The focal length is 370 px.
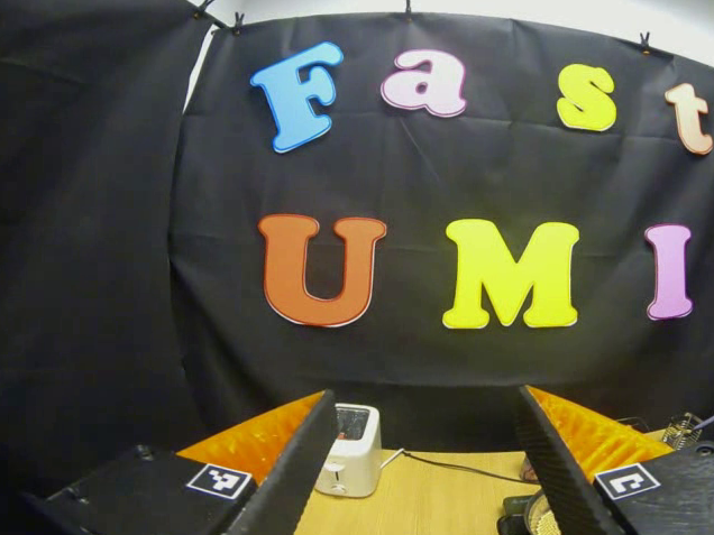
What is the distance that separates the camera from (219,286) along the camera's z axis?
2.762ft

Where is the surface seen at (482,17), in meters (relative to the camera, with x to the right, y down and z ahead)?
(0.282, -0.736, 0.674)

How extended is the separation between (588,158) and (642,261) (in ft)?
1.035

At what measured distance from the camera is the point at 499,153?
0.707m

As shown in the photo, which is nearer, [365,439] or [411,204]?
[365,439]

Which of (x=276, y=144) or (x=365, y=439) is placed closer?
(x=365, y=439)

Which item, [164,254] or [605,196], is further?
[164,254]

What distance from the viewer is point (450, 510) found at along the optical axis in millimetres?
467

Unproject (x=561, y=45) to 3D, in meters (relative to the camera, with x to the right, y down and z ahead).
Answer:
(0.494, -0.656, 0.644)

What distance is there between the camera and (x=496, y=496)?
0.490 meters

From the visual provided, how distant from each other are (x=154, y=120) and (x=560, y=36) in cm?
106.4

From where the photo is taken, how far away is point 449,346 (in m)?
0.748

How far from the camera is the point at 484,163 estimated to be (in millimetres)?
715

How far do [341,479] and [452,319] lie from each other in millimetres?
439

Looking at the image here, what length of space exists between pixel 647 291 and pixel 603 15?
0.929 m

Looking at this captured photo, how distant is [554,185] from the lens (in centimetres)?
68.7

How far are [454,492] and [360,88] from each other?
0.992 m

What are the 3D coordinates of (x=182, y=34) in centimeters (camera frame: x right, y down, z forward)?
(-51.5, -66.5, 67.9)

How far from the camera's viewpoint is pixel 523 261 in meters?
0.711

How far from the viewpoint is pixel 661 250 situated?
2.111 ft

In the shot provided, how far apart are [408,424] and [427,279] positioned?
1.301ft
